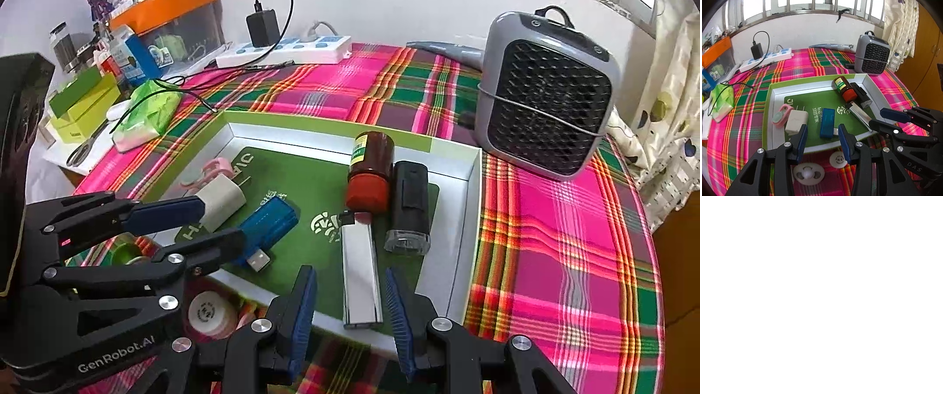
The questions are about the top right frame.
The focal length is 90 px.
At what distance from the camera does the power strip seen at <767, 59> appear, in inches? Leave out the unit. 11.5
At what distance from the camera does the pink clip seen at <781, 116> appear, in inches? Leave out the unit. 5.8
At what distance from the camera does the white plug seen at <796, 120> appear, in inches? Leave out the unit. 5.8
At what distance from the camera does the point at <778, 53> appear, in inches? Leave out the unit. 12.4
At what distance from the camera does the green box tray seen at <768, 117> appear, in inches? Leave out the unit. 5.8
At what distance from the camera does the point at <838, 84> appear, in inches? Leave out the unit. 7.7
